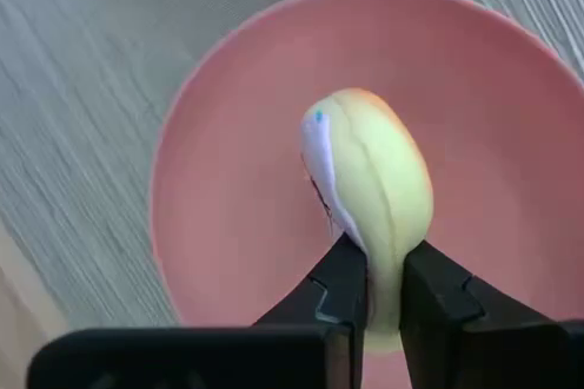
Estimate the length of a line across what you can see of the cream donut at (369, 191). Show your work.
Physical size ≈ 2.3 cm
Edges: (341, 229), (432, 199)
Size in pixels = sqrt((432 - 341)^2 + (229 - 199)^2) = 96 px
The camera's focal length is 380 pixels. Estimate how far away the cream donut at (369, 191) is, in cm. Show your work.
Depth = focal length * physical size / size in pixels = 380 * 2.3 / 96 = 9.1 cm
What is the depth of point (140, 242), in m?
0.216
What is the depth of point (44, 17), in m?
0.200
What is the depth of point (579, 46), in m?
0.153
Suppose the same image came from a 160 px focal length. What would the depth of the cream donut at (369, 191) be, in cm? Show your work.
Depth = focal length * physical size / size in pixels = 160 * 2.3 / 96 = 3.8 cm
